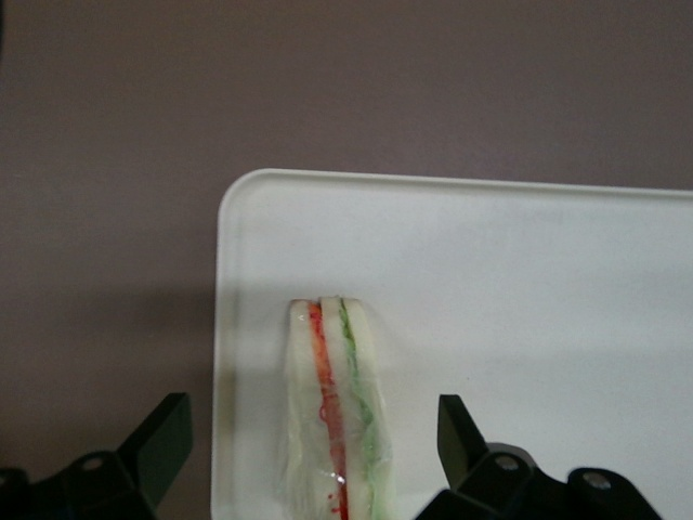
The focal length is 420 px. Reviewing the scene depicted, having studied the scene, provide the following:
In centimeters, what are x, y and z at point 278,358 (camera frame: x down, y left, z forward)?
(6.4, 4.9, 29.3)

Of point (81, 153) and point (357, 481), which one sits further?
point (81, 153)

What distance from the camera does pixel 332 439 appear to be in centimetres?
23.6

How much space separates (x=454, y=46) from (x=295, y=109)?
118 millimetres

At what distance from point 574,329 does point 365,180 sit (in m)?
0.180

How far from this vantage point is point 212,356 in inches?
11.59

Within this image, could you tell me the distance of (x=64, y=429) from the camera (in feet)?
0.970

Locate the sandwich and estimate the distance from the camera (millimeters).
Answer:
[334, 423], 241 millimeters

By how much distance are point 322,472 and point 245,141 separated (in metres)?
0.214

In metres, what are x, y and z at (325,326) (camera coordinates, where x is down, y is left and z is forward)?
(0.040, 0.016, 0.280)

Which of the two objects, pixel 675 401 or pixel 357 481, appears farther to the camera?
pixel 675 401

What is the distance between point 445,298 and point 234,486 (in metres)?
0.199

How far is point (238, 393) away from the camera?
0.962 ft

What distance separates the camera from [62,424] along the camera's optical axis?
0.970 ft

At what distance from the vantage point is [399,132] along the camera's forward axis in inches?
11.36

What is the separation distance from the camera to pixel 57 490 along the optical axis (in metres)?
0.099

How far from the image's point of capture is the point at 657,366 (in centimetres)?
29.6

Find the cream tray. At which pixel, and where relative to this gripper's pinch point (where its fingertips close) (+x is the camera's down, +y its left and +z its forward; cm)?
(520,282), offset (-4.1, -13.1, 12.8)

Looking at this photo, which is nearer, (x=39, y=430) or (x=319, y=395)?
(x=319, y=395)
